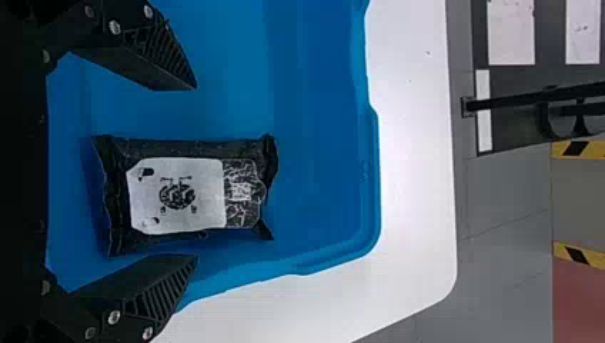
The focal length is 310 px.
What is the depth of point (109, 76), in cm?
23.0
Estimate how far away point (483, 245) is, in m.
1.620
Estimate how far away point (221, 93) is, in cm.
26.7
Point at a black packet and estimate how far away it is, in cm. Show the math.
Location: (246, 156)
Edge pixels: (105, 195), (267, 194)
Size in the image = sqrt((267 - 105)^2 + (195 - 194)^2) = 162 px
Physical size ≈ 11.6 cm
Distance from the camera = focal length * physical size / size in the image = 310 * 11.6 / 162 = 22.2 cm
